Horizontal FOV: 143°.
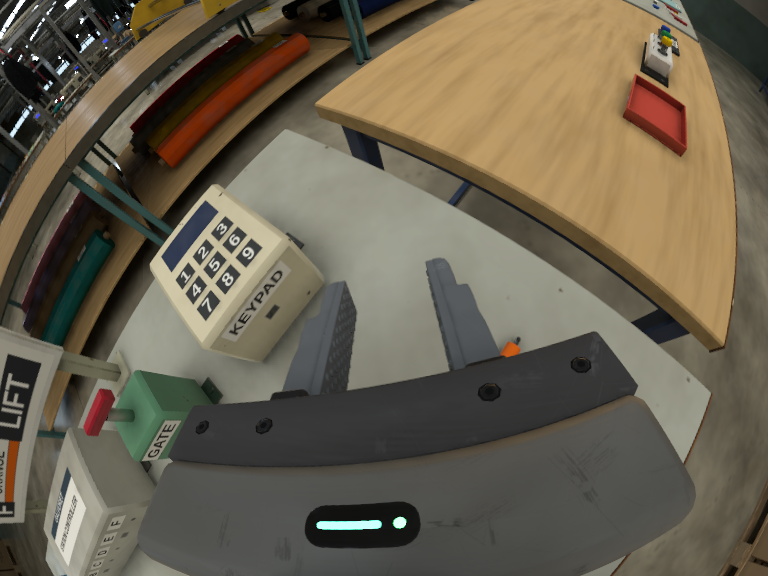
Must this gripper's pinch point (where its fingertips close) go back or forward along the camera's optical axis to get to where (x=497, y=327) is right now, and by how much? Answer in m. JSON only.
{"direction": "forward", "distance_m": 0.106}

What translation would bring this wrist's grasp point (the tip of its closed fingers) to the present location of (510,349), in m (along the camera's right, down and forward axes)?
(0.102, 0.051, 0.084)

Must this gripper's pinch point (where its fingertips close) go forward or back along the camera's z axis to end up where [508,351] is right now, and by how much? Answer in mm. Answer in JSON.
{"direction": "forward", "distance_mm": 84}

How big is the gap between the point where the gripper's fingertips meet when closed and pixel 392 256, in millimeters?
148

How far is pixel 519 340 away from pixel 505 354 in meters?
0.019

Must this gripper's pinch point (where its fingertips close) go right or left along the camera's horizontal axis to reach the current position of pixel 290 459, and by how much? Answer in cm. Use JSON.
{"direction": "left", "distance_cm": 2.2}

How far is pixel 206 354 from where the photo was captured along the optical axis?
29.6cm

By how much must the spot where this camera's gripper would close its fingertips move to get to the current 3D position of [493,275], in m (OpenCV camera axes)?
(0.100, -0.011, 0.122)

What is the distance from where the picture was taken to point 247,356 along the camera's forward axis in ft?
0.827

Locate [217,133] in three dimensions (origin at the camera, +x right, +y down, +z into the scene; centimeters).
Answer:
(-101.1, -93.8, 151.2)

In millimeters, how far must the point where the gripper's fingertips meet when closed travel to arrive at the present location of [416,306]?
128

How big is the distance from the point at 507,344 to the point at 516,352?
1.1 centimetres

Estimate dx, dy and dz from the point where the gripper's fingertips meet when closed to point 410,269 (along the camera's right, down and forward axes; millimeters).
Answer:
(22, -17, 138)

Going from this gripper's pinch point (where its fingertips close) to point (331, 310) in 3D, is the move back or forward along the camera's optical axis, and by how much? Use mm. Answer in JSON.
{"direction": "back", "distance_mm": 25}

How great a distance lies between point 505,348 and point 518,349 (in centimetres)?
1.1

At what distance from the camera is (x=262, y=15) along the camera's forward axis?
287.9 cm

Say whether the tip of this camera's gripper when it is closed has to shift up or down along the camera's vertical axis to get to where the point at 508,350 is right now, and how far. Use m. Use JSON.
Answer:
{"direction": "down", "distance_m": 0.052}

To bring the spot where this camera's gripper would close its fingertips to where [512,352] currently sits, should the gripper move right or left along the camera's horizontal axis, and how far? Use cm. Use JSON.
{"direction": "right", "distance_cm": 10.4}

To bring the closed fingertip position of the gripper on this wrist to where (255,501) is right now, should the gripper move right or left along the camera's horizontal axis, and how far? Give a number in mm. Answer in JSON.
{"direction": "left", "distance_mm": 27}

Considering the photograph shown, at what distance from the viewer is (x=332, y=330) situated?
0.115 metres
